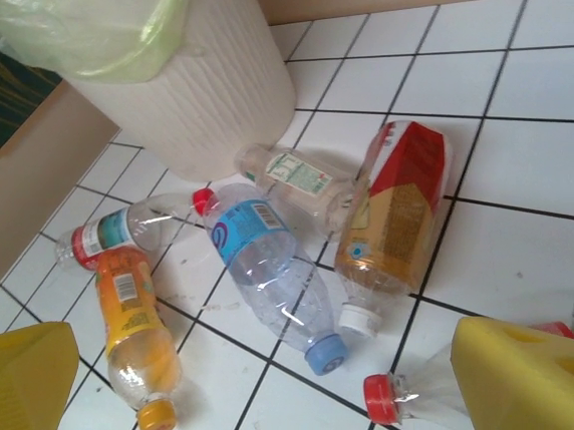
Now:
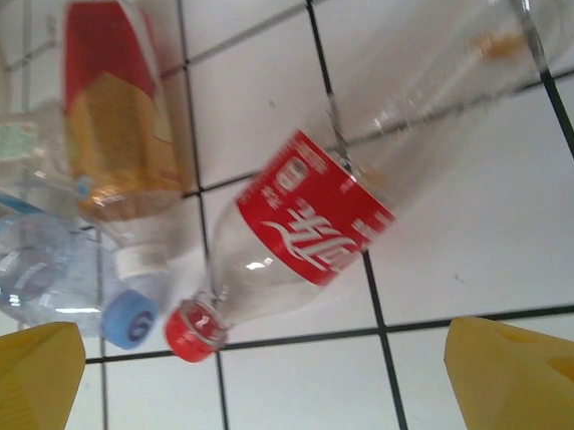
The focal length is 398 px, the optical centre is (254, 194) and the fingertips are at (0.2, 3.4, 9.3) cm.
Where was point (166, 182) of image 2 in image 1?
[412, 281]
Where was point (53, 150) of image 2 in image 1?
[331, 202]
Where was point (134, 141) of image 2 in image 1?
[409, 242]
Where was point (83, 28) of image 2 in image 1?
[413, 143]
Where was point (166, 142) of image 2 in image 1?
[423, 252]
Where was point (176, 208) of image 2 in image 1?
[400, 299]
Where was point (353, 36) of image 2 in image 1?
out of view
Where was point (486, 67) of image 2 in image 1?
out of view
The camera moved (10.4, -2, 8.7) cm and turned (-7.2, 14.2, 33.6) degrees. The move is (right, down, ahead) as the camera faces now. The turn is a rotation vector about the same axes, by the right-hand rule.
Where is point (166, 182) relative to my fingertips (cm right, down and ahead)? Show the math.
In image 1: (412, 281)
Lens distortion: small
With the camera's turn undone = (412, 281) rotated by (7.2, -14.2, -33.6) degrees = (316, 161)
Shift in x = 316 − 166 = 150 px
Pixels from centre = 316 − 254 = 62 px
Depth = (focal length × move right − pixels from centre × move ahead) / shift = (398 × 10.4 − 62 × 8.7) / 150 = (4139.2 − 539.4) / 150 = 3599.8 / 150 = 24.0 cm
Right of the camera = (x − centre x) × depth / focal length = (166 − 254) × 24.0 / 398 = -5.3 cm
Down from the camera = (y − centre y) × depth / focal length = (182 − 194) × 24.0 / 398 = -0.7 cm
From the fingertips = (right, down, depth) − fingertips = (-5.3, -0.7, 24.0) − (0.2, 3.4, 9.3) = (-5.5, -4.1, 14.7) cm
Between the fingers? no
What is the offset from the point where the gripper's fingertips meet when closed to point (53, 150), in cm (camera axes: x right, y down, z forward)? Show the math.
In image 1: (331, 202)
Lens distortion: small
With the camera's turn undone = (331, 202) rotated by (7.2, -14.2, -33.6) degrees = (214, 139)
Shift in x = 214 − 53 = 161 px
Pixels from centre = 214 − 254 = -40 px
Depth = (focal length × move right − pixels from centre × move ahead) / shift = (398 × 10.4 − (-40) × 8.7) / 161 = (4139.2 − (-348)) / 161 = 4487.2 / 161 = 27.9 cm
Right of the camera = (x − centre x) × depth / focal length = (53 − 254) × 27.9 / 398 = -14.1 cm
Down from the camera = (y − centre y) × depth / focal length = (150 − 194) × 27.9 / 398 = -3.1 cm
From the fingertips = (right, down, depth) − fingertips = (-14.1, -3.1, 27.9) − (0.2, 3.4, 9.3) = (-14.3, -6.5, 18.6) cm
Between the fingers? no
